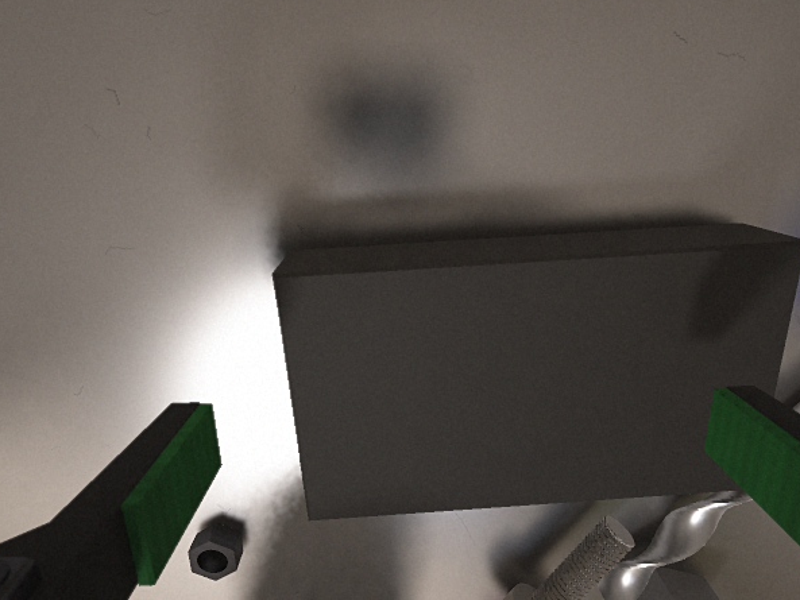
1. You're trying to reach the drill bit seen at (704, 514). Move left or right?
Right
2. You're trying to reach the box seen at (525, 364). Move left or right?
Right
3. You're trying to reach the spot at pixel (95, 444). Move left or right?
Left
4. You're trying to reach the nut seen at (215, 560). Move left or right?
Left
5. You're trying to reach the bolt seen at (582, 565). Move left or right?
Right
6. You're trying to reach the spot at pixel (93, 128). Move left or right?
Left
